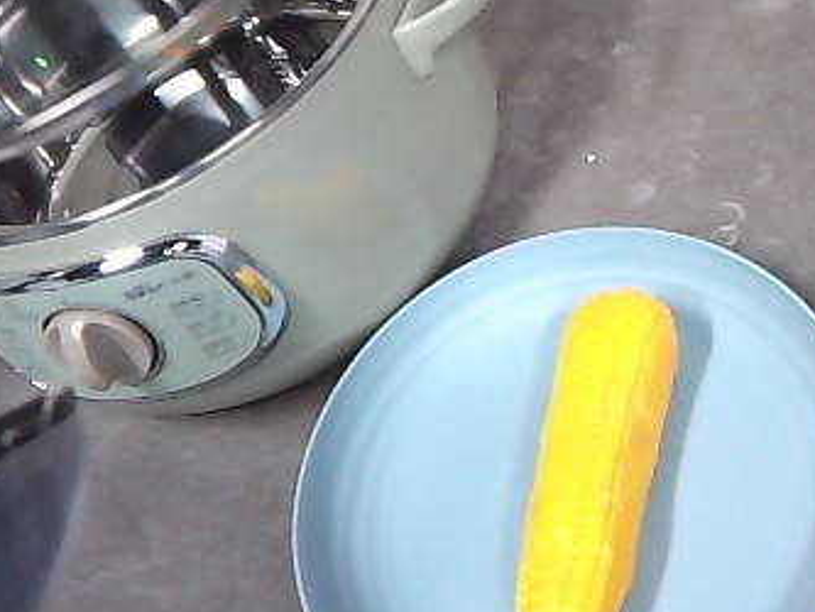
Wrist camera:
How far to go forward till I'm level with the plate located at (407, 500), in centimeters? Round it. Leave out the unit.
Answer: 22
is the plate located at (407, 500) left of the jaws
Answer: yes
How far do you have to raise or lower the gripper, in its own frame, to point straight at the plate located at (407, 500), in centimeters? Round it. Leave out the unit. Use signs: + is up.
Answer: -18
